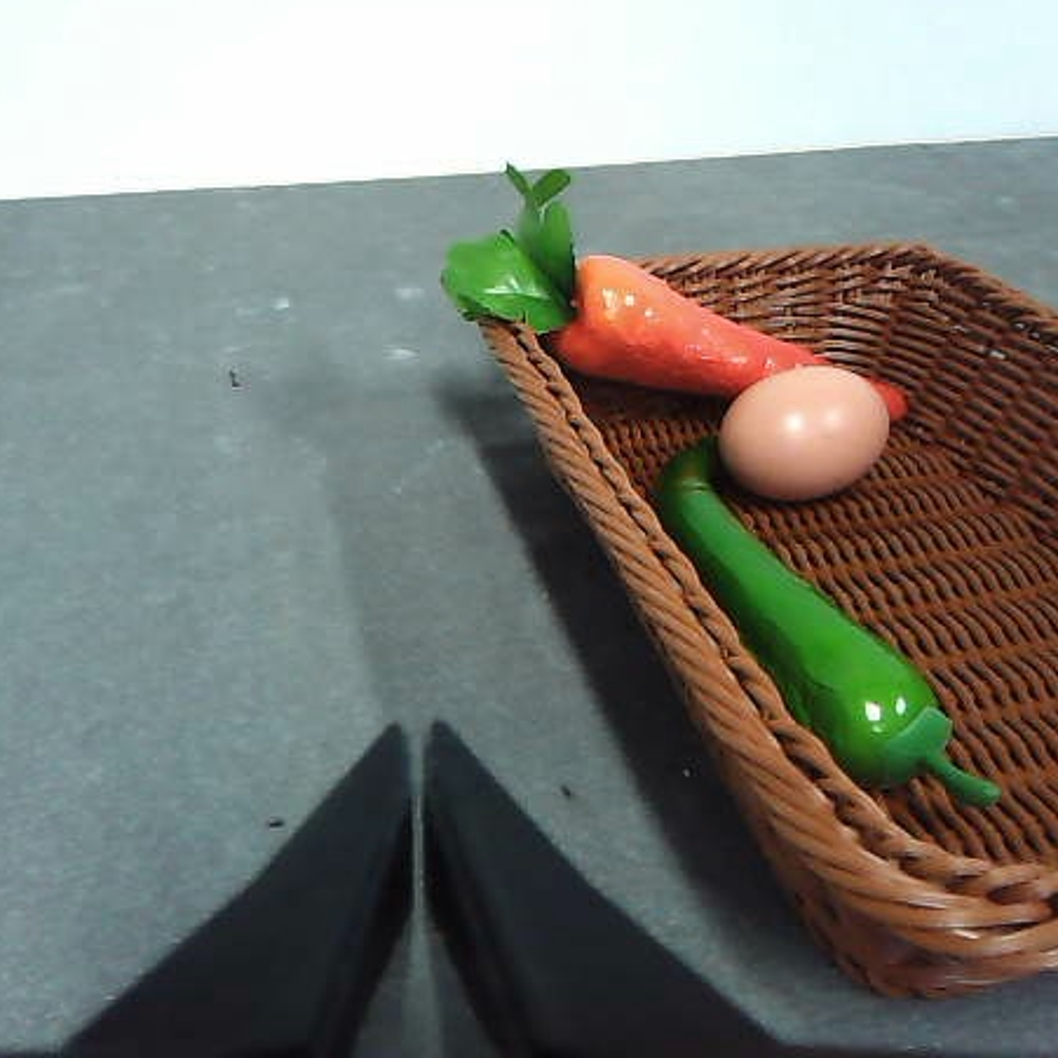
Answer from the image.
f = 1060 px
**Question:** Ignore everything else; how wide is the egg?
**Answer:** 5.4 cm

